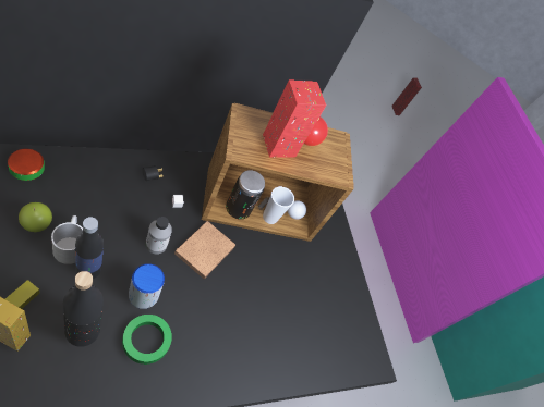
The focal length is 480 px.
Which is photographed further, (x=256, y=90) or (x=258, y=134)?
(x=256, y=90)

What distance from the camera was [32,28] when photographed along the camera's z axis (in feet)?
4.245

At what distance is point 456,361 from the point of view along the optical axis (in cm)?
228.8

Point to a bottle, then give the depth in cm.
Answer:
(89, 248), 106.8 cm

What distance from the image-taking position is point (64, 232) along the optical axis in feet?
3.926

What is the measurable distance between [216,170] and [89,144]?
27.58 inches

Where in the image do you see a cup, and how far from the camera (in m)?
[276,210], 1.359 m

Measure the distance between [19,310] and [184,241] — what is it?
469 mm

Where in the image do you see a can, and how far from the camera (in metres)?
(26, 164), 1.259 metres

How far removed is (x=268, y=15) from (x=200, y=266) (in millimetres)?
748

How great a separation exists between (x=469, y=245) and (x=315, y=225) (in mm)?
966

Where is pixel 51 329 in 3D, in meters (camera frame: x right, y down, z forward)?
(-0.501, 0.287, 1.104)

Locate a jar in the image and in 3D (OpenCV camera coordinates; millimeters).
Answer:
[245,194], at (-70, -25, 1297)

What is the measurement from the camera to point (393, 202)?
255.3 cm

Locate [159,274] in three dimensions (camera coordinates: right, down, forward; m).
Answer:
(-0.264, 0.168, 1.138)

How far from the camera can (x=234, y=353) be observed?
1210 millimetres

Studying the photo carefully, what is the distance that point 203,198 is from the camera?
55.92 inches

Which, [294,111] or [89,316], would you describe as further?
[294,111]

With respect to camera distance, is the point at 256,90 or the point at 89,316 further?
the point at 256,90

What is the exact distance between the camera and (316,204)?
1.437 m

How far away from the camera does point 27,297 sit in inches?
43.33
